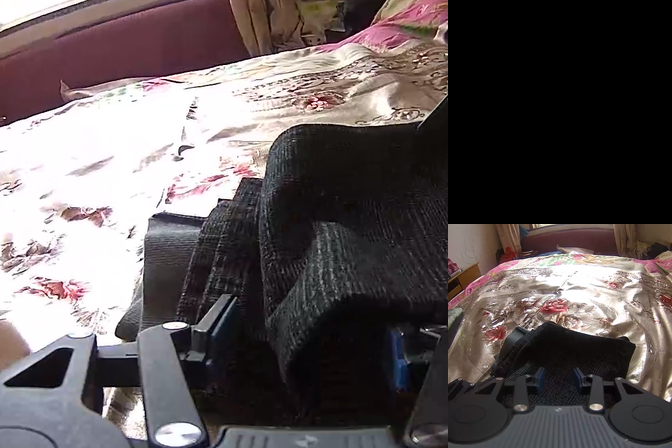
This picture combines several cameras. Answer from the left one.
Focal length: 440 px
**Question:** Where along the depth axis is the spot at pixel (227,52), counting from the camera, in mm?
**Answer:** 2072 mm, roughly.

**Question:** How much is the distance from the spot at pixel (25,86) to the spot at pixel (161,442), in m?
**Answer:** 2.310 m

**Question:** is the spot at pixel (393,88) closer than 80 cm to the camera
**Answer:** Yes

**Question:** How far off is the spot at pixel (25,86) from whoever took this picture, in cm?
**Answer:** 200.0 cm, roughly.

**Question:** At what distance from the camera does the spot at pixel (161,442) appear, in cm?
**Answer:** Somewhere near 6.3 cm.

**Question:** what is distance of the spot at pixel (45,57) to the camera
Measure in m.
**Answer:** 1.991 m or so.

